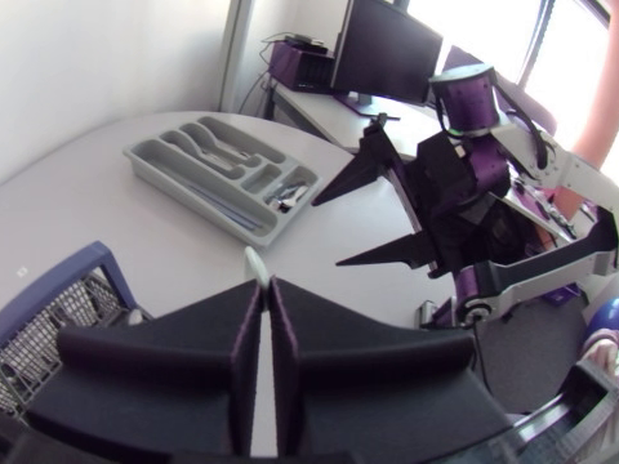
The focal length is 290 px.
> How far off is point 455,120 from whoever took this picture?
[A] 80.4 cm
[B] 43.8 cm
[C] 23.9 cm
C
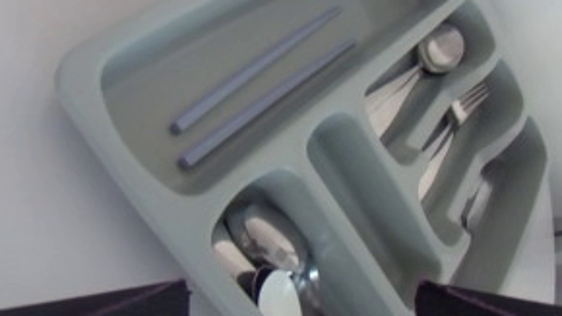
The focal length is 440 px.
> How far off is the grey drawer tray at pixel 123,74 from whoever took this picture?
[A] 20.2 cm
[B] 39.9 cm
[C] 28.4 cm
A
